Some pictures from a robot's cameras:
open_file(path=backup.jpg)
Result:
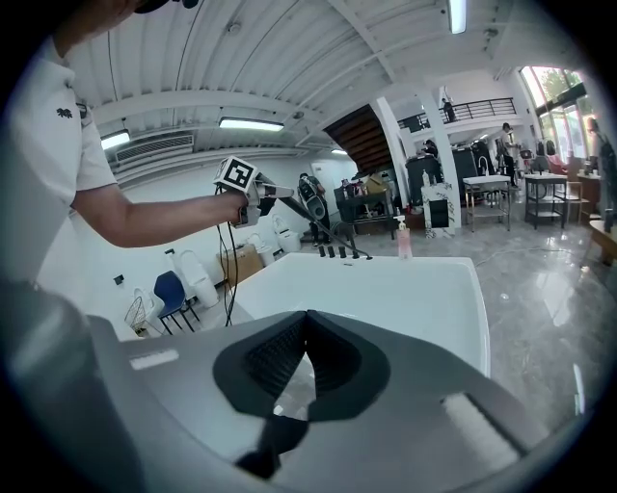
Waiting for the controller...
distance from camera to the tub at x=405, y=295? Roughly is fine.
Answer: 583 mm
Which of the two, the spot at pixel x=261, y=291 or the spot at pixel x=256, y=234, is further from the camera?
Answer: The spot at pixel x=256, y=234
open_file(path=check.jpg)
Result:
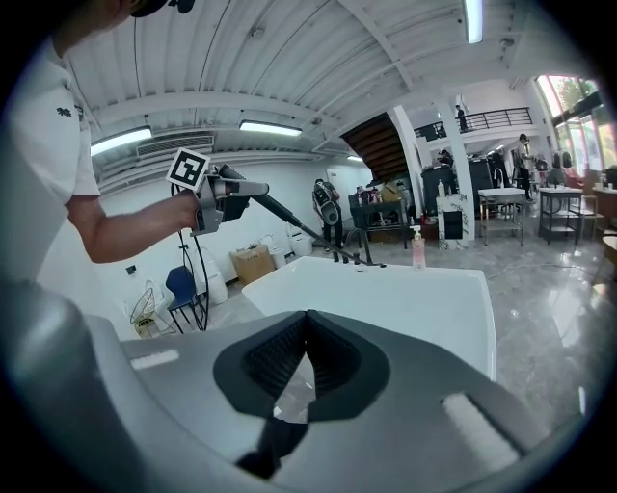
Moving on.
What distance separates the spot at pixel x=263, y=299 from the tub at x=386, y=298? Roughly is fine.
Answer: 731 mm
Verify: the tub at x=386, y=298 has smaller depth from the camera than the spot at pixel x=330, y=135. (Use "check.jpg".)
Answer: Yes
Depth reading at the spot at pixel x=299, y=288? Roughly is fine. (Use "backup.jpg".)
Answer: 1019 mm
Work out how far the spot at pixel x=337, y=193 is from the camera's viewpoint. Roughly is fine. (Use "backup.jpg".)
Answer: 3362 mm
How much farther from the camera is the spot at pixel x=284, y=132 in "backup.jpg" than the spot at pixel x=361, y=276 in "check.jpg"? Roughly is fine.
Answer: 2070 mm
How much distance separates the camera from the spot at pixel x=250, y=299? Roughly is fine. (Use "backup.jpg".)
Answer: 944 mm
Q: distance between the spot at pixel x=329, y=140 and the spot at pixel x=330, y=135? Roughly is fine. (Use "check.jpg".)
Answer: 137 mm
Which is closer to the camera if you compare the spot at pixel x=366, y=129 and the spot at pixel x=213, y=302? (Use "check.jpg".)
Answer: The spot at pixel x=213, y=302
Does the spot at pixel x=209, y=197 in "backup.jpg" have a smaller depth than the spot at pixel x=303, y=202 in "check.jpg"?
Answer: Yes
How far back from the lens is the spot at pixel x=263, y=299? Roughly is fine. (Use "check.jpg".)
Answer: 896 mm
